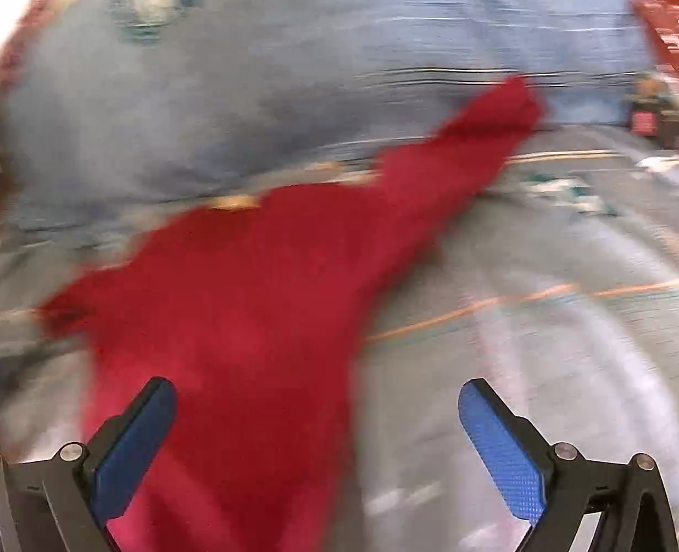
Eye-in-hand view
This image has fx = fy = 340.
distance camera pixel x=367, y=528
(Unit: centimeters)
Around 18.7 centimeters.
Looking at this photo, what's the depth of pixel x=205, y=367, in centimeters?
Around 28.6 centimeters.
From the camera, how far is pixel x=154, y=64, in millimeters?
Around 373 millimeters.
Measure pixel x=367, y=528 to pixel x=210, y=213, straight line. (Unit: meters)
Around 0.413 meters.
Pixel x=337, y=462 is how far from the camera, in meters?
Around 0.214 meters.
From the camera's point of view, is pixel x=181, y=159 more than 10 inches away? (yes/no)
Yes.
